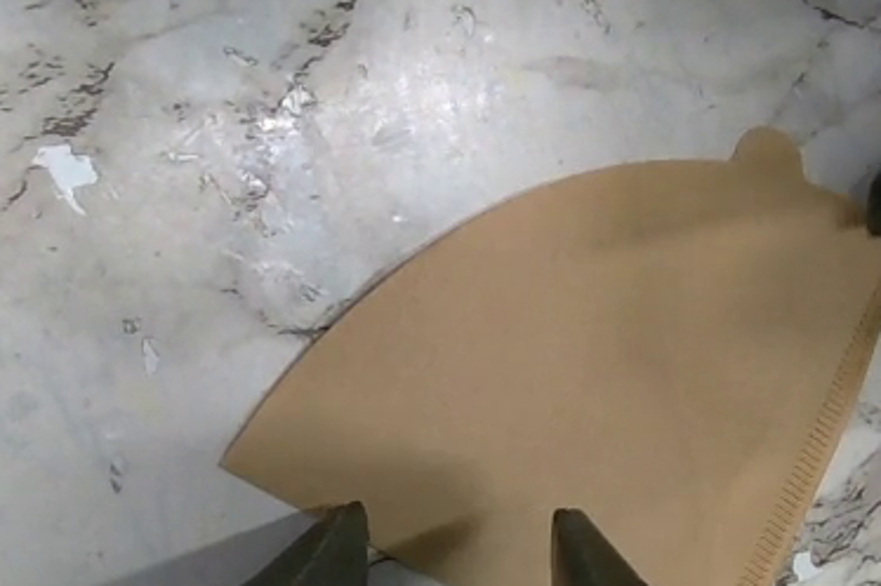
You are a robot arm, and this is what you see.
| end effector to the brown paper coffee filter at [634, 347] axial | 4.2 centimeters |
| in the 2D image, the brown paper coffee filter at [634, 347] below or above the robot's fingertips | above |
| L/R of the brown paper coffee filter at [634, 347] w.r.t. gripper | right |
